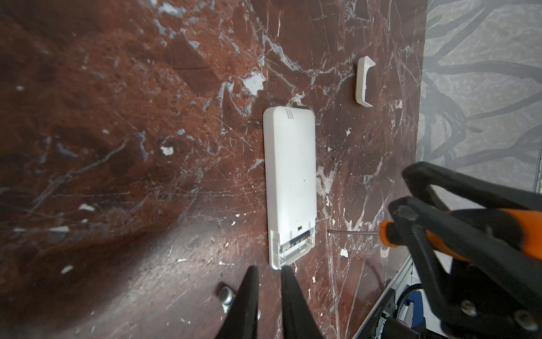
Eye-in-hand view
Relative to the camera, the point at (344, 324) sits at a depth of 285 mm.
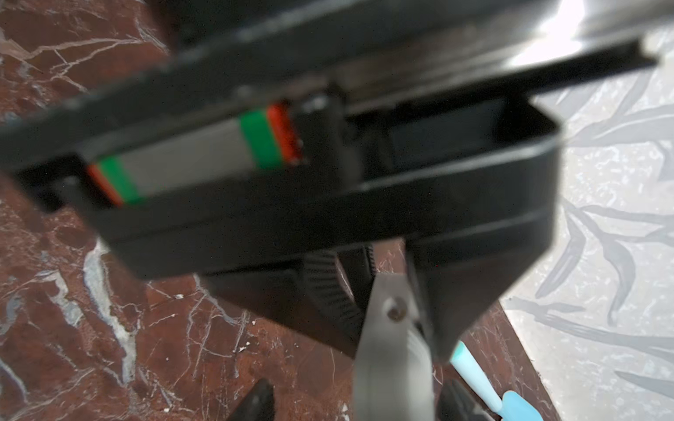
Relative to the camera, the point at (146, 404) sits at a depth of 187 mm.
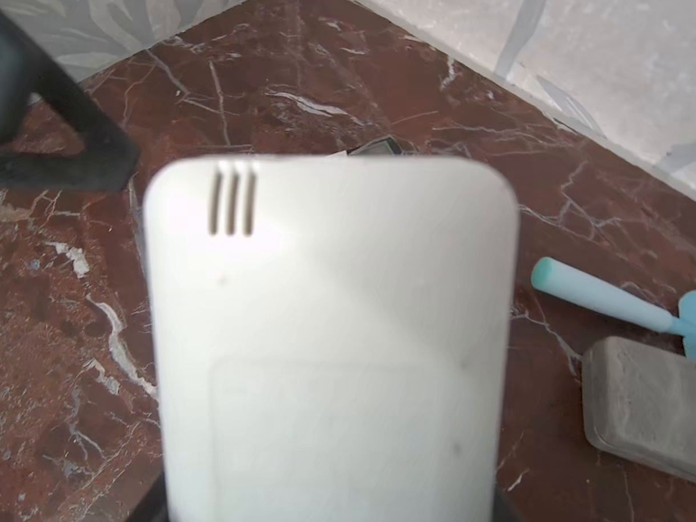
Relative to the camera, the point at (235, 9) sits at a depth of 510 mm.
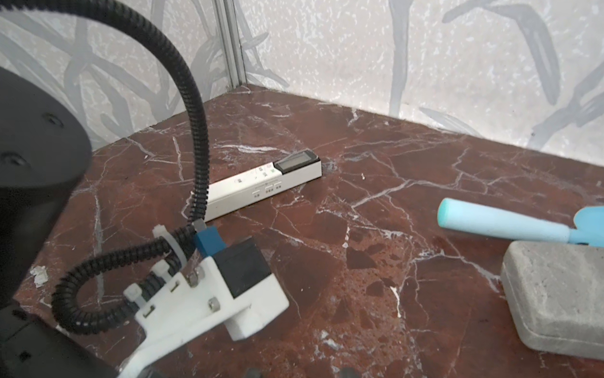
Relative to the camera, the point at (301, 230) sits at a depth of 333 mm.
